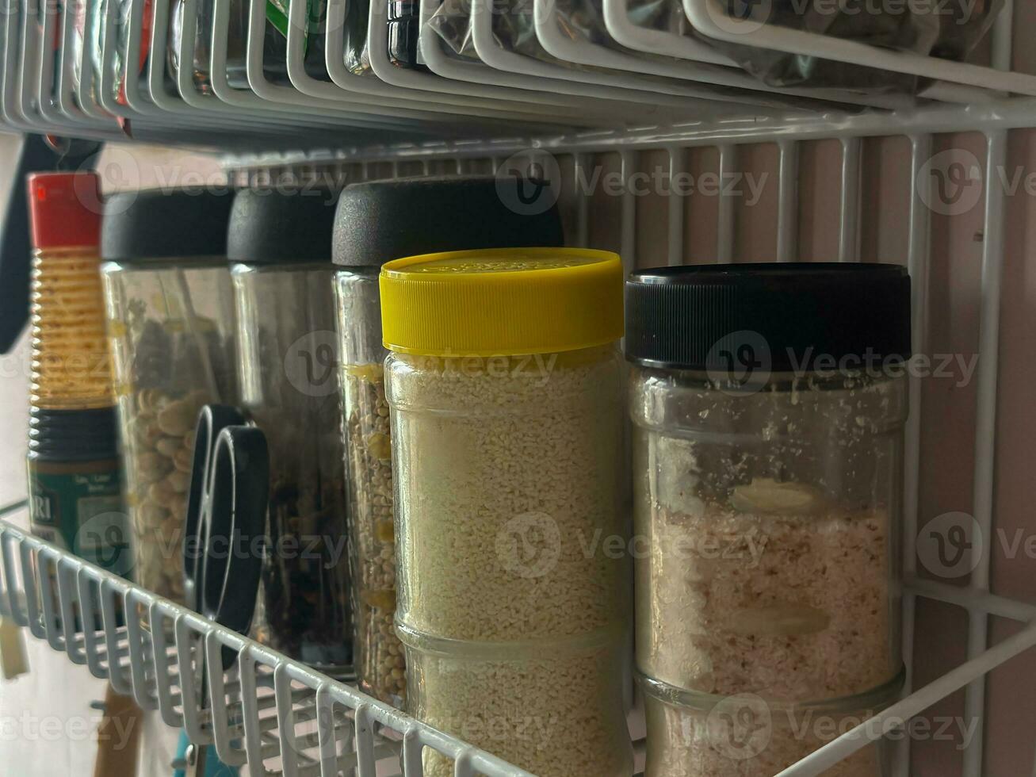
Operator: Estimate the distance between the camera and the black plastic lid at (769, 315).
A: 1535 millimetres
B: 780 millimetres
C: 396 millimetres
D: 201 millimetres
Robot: C
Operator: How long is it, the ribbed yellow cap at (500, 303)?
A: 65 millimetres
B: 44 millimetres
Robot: A
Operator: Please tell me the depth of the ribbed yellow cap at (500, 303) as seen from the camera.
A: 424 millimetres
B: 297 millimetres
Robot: A
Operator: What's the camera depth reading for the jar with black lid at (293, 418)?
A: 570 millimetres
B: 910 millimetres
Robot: A
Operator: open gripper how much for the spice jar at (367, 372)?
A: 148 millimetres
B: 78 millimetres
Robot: B
